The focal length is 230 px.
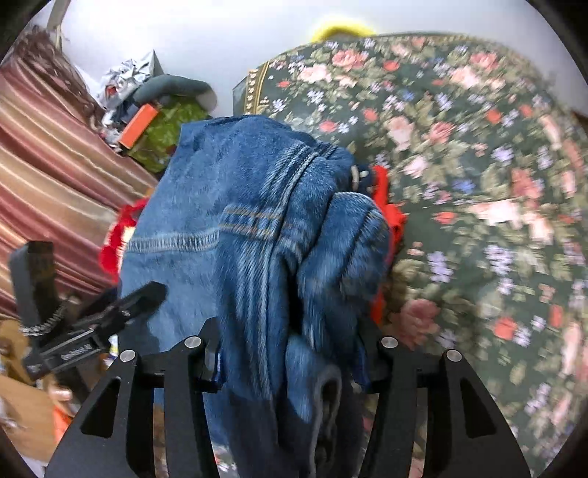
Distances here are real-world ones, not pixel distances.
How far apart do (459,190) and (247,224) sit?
184 millimetres

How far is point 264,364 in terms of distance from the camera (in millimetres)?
68

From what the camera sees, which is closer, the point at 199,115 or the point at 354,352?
the point at 354,352

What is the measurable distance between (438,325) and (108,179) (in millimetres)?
1744

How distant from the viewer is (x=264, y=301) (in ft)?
0.24

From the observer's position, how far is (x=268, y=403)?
0.209ft

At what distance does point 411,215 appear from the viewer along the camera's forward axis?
0.18m

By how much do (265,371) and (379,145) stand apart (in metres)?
0.29

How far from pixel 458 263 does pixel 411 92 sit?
25.7 centimetres

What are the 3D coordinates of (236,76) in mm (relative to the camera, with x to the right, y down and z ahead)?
(-306, -1009, 1076)

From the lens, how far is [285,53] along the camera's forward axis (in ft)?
1.01

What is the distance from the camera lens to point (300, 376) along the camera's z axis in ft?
0.21

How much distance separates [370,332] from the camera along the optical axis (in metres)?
0.08

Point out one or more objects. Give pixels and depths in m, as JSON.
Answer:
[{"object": "dark floral cover", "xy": [459, 165], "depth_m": 0.170}]

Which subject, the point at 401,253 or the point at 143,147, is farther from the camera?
the point at 143,147

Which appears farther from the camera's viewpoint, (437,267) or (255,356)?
(437,267)

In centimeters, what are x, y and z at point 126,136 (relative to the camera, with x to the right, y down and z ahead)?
(-90.1, -59.7, 92.9)

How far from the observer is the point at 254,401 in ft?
0.21
